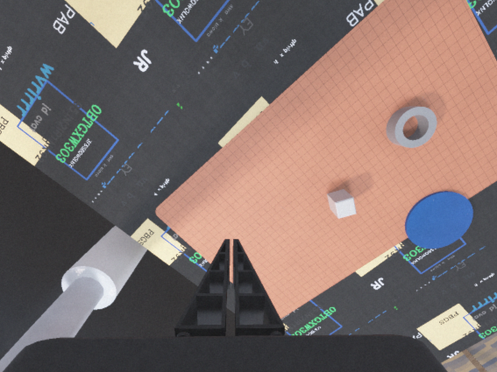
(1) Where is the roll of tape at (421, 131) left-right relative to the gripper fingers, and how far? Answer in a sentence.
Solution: Measured left/right from the fingertips, the roll of tape sits 0.250 m right.
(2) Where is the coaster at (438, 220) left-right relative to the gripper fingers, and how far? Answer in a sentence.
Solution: Measured left/right from the fingertips, the coaster sits 0.315 m right.
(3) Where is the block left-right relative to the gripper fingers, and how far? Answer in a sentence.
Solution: Measured left/right from the fingertips, the block sits 0.147 m right.
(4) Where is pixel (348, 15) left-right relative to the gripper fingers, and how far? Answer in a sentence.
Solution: Measured left/right from the fingertips, pixel (348, 15) sits 0.140 m right.
